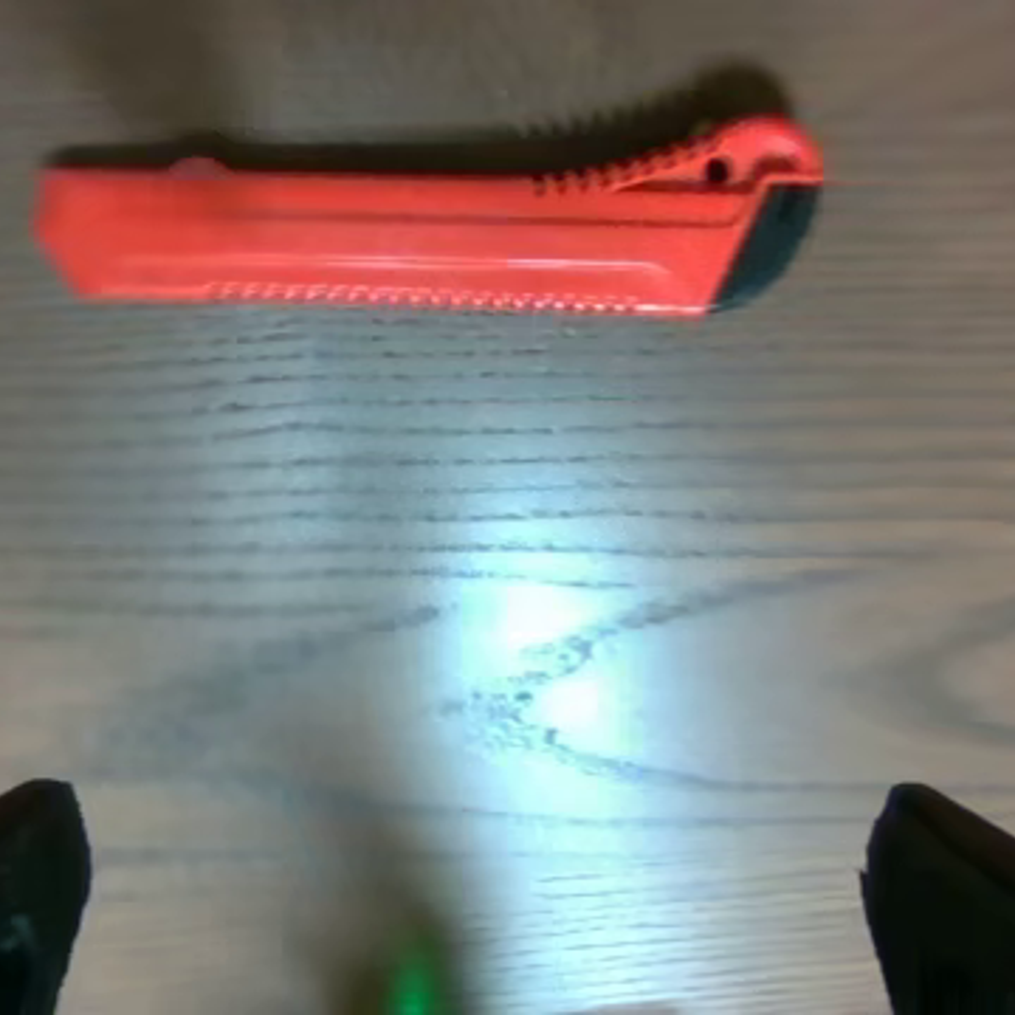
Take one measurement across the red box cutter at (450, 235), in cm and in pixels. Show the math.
Actual span: about 14.4 cm
Edges: (57, 263), (811, 210)
Span in the image = sqrt((811 - 57)^2 + (263 - 210)^2) = 756 px
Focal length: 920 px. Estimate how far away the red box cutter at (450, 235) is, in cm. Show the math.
Depth = focal length * actual span / span in the image = 920 * 14.4 / 756 = 17.5 cm
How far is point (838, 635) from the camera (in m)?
0.24
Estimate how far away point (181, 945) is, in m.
0.27
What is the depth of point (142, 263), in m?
0.17
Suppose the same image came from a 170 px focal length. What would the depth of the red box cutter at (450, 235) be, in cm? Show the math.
Depth = focal length * actual span / span in the image = 170 * 14.4 / 756 = 3.2 cm
